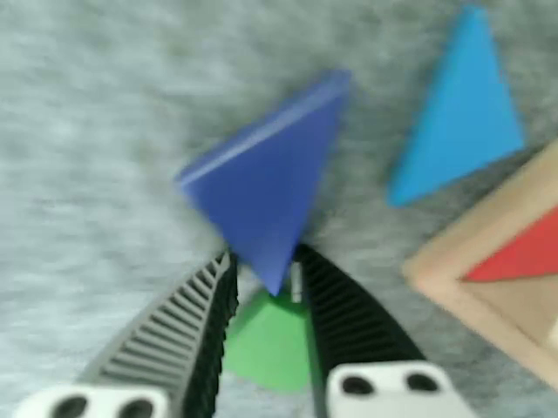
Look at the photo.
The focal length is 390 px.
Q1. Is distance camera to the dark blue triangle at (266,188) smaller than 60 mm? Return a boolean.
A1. false

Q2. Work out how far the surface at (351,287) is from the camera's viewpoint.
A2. approximately 103 mm

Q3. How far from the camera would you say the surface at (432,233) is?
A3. approximately 122 mm

